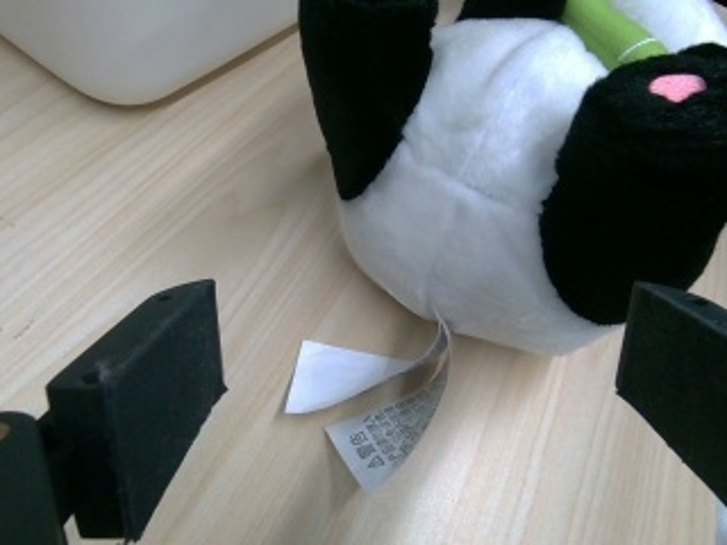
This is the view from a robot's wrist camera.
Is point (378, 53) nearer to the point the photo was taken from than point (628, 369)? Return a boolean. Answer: False
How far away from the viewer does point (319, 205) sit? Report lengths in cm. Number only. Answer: 24.4
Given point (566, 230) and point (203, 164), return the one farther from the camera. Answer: point (203, 164)
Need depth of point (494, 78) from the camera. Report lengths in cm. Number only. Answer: 15.5
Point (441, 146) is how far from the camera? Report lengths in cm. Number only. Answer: 15.8
